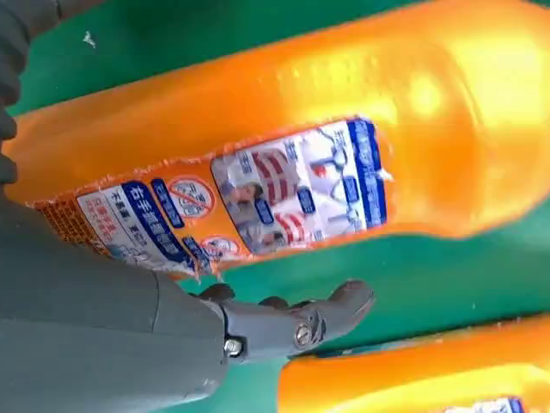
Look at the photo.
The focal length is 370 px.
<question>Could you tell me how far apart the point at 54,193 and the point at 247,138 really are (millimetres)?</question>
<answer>around 66 millimetres</answer>
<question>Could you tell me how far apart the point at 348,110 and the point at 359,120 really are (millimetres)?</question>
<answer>around 4 millimetres</answer>
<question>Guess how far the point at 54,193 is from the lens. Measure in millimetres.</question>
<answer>around 118 millimetres</answer>
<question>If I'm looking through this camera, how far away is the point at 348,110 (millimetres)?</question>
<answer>around 104 millimetres</answer>
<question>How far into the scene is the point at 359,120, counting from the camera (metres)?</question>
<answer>around 0.104 metres</answer>
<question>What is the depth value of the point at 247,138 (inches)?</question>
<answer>around 4.3 inches</answer>
